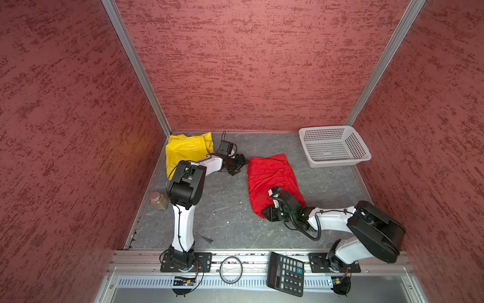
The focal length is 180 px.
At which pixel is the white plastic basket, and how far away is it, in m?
(323, 147), 1.159 m
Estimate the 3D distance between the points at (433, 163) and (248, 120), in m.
0.894
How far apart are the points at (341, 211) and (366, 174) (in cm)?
64.9
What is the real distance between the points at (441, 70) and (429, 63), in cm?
5.8
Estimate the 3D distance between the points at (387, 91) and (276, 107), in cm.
55.3
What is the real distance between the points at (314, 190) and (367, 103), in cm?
58.8
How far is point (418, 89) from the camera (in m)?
0.731
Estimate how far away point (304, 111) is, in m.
1.137
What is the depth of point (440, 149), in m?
0.645
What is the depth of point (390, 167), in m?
0.868
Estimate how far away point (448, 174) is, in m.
0.620
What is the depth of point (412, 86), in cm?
75.6
